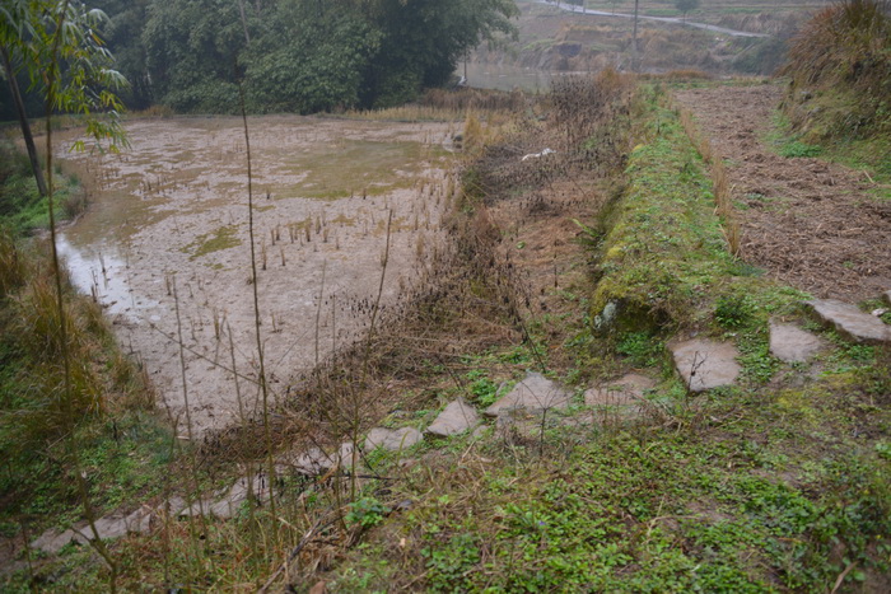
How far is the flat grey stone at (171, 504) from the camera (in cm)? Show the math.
Endpoints: (159, 506), (187, 506)
Physical span ≈ 18.5 cm
Span in the image = 187 - 159 = 28 px
Focal length ≈ 570 px
Depth = focal length · physical span / span in the image = 570 · 18.5 / 28 = 376.6 cm
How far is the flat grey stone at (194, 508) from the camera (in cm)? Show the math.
Endpoints: (179, 511), (211, 507)
Physical span ≈ 20.7 cm
Span in the image = √((211 - 179)² + (511 - 507)²) = 32 px
Depth = focal length · physical span / span in the image = 570 · 20.7 / 32 = 368.7 cm
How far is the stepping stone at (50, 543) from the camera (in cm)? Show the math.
Endpoints: (41, 552), (71, 529)
Physical span ≈ 23.6 cm
Span in the image = √((71 - 41)² + (552 - 529)²) = 38 px
Depth = focal length · physical span / span in the image = 570 · 23.6 / 38 = 354.0 cm
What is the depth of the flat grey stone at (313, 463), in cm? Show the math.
Endpoints: (292, 462), (334, 462)
Physical span ≈ 27.5 cm
Span in the image = 334 - 292 = 42 px
Depth = focal length · physical span / span in the image = 570 · 27.5 / 42 = 373.2 cm
